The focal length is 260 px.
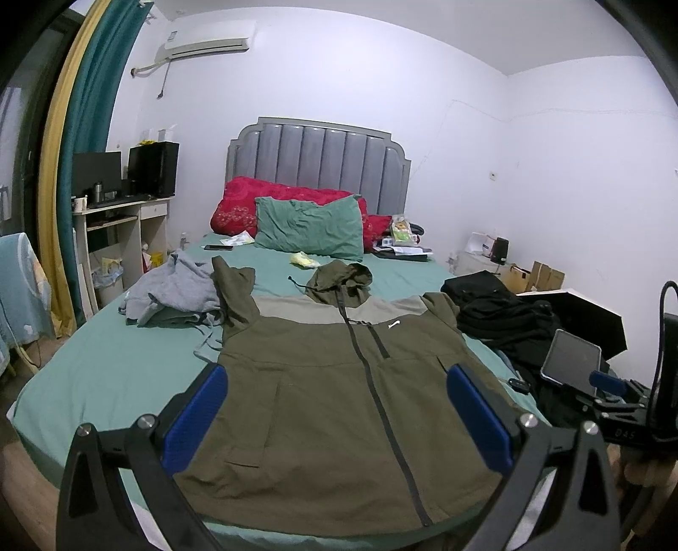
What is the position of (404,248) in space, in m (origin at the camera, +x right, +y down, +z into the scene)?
(0.437, -0.256, 1.609)

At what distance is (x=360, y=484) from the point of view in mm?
264

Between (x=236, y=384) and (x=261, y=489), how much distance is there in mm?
215

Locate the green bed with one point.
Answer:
(110,373)

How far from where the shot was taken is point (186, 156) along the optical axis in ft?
5.795

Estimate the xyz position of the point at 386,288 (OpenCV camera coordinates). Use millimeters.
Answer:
(209, -2, 1081)

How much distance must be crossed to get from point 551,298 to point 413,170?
5.322 feet

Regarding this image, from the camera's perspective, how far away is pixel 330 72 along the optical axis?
65.57 inches

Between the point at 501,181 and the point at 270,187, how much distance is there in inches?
93.40

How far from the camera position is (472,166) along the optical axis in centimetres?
215.6

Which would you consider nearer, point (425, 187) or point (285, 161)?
point (285, 161)

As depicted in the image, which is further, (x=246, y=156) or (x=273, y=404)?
(x=246, y=156)

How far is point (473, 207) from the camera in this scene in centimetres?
232.5

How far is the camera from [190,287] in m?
0.631

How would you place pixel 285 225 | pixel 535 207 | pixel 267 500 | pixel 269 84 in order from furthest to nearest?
pixel 535 207
pixel 269 84
pixel 285 225
pixel 267 500

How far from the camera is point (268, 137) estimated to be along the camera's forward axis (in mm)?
1788

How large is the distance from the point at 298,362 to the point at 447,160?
2381 mm

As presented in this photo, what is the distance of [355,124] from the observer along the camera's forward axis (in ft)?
6.196
